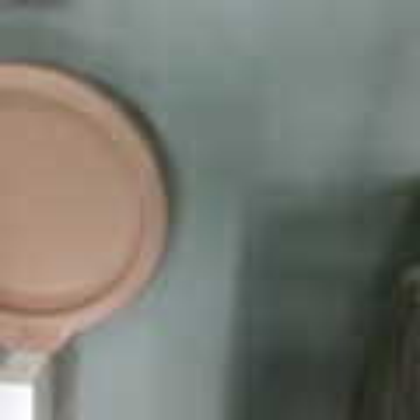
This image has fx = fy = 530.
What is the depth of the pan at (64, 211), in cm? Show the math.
Real size ≈ 12.0 cm
Edges: (83, 327), (84, 85)
Size in the image = sqrt((84 - 83)^2 + (327 - 85)^2) = 242 px
Depth = focal length * real size / size in the image = 530 * 12.0 / 242 = 26.3 cm
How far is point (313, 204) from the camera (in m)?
0.270
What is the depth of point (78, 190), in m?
0.257
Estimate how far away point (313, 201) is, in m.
0.269
